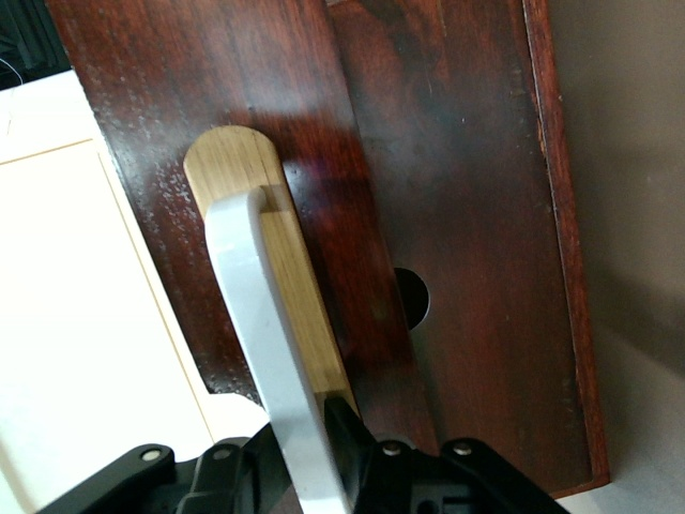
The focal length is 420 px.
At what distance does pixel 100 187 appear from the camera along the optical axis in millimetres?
231

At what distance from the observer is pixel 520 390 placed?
26.3 centimetres

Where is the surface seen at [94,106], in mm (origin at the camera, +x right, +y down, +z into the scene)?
(-78, -49, 128)

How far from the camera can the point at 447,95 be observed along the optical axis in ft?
0.714

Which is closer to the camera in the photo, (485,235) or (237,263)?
(237,263)

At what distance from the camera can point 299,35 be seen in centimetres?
12.2

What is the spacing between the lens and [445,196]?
0.231 meters

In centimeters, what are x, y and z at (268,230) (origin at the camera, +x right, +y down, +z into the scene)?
(-2.5, -1.0, 13.3)

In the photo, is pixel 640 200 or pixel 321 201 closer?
pixel 321 201

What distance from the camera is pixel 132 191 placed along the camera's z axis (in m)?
0.136

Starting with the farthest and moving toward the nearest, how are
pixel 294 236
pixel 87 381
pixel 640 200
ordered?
pixel 87 381 → pixel 640 200 → pixel 294 236

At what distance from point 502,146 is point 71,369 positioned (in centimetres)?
29.2

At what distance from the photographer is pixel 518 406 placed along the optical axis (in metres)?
0.266

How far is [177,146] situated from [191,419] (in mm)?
202

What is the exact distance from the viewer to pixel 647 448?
22.9 centimetres

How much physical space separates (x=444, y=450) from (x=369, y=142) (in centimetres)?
16.4

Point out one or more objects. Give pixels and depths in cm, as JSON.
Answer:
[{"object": "handle", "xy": [269, 365], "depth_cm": 11.7}, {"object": "drawer", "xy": [214, 129], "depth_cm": 12.6}, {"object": "pale wood strip", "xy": [299, 295], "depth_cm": 13.7}]
